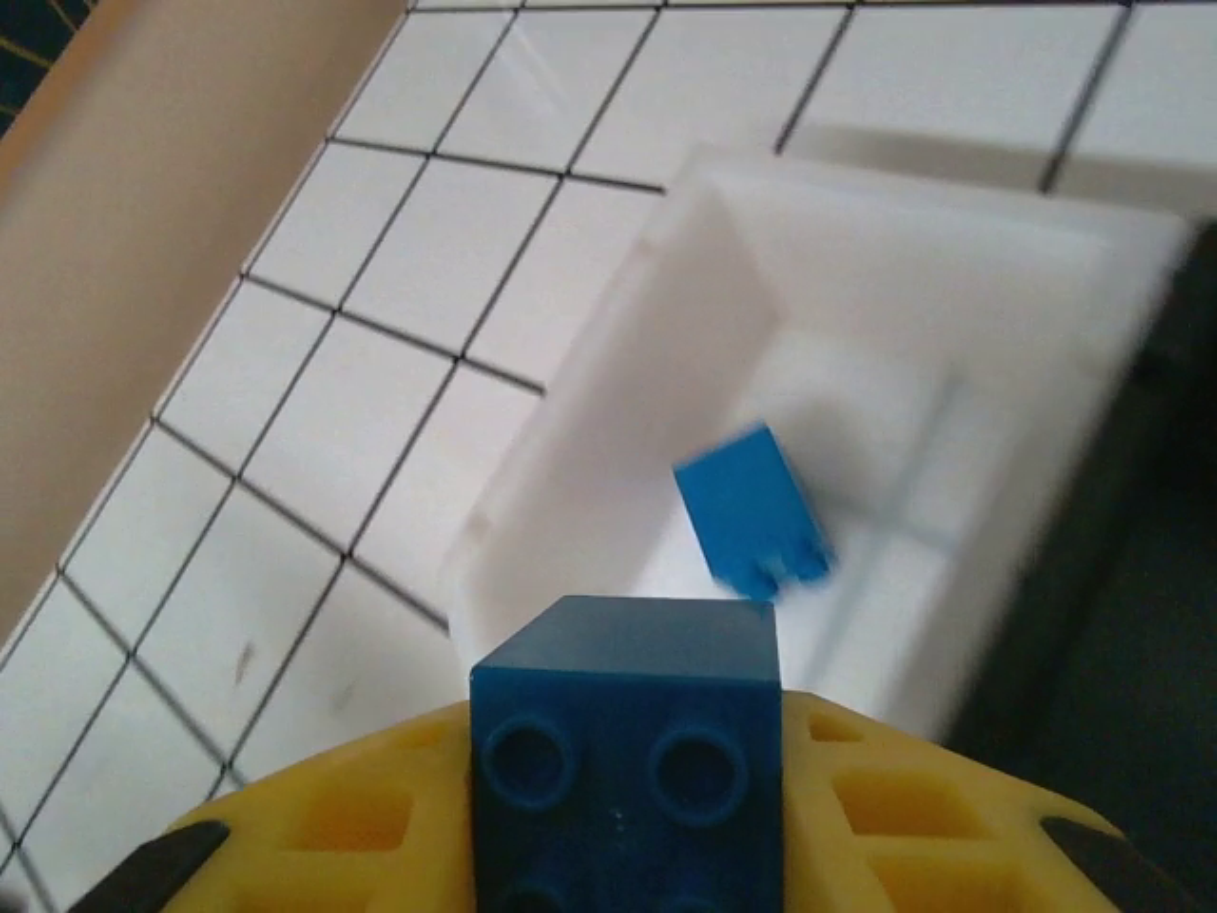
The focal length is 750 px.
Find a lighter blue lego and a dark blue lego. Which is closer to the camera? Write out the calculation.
Lighter blue lego: pixel (752, 510), depth ≈ 21.4 cm
Dark blue lego: pixel (628, 731), depth ≈ 6.5 cm
Depths: 6.5 < 21.4
Closer: dark blue lego
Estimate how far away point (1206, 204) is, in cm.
21.9
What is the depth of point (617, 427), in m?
0.212
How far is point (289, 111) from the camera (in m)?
0.506
